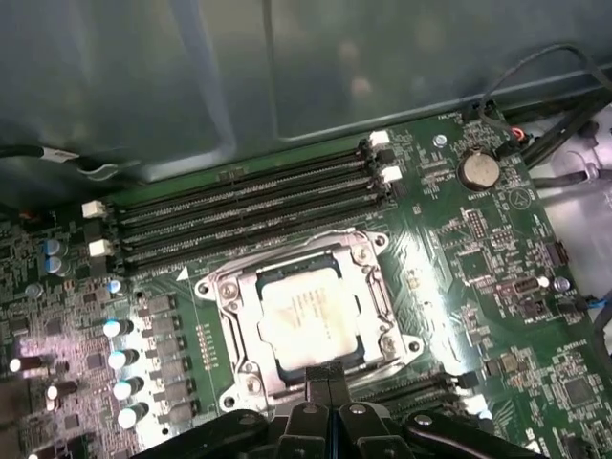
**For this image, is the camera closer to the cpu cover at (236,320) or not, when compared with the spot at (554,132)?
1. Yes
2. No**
1.

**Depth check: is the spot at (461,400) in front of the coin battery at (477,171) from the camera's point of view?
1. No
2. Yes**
2.

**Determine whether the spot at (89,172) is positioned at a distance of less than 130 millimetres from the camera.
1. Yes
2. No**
2.

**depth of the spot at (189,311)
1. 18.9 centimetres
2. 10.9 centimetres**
1.

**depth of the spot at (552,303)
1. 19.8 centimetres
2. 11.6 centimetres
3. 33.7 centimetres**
1.

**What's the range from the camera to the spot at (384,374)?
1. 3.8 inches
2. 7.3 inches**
2.

